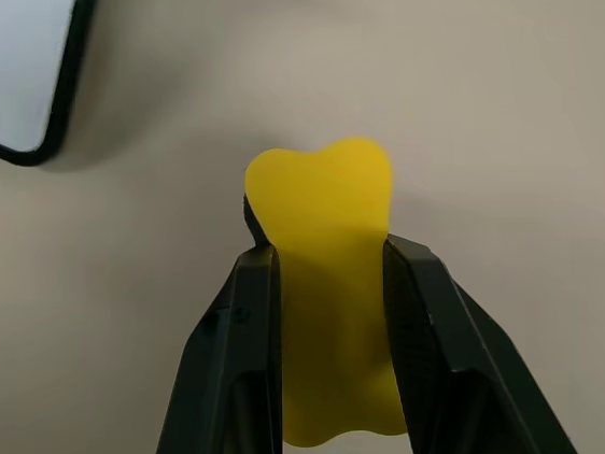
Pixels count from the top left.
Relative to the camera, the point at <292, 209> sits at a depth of nine centimetres.
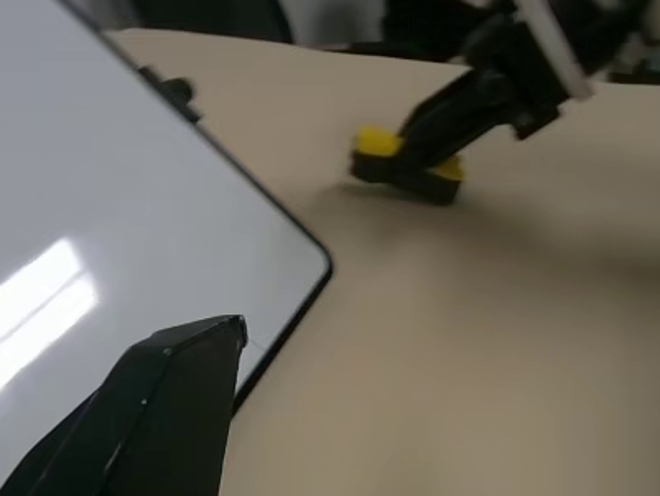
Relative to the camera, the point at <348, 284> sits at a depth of thirty-three centimetres.
